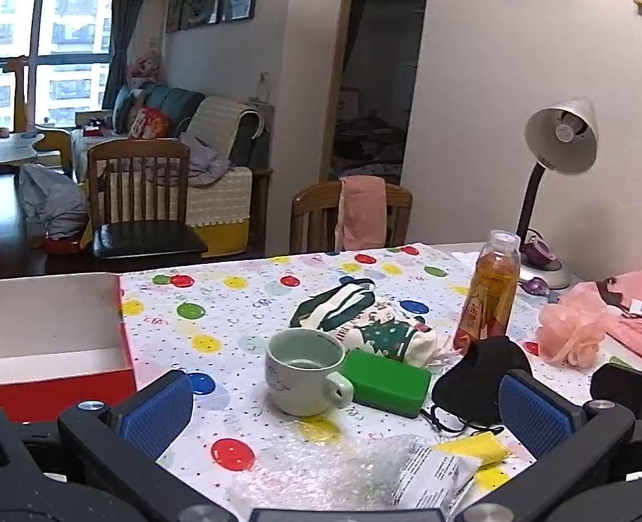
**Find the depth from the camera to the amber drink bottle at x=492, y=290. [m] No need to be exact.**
0.63 m

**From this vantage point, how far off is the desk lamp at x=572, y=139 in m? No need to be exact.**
0.78 m

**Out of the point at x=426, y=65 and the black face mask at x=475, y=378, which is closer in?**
the black face mask at x=475, y=378

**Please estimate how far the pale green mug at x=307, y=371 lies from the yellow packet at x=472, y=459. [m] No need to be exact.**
0.19 m

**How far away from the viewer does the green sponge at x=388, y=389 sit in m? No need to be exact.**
0.54 m

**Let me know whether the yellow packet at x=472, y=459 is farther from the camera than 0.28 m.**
yes

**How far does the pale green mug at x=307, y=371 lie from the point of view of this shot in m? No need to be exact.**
0.49 m

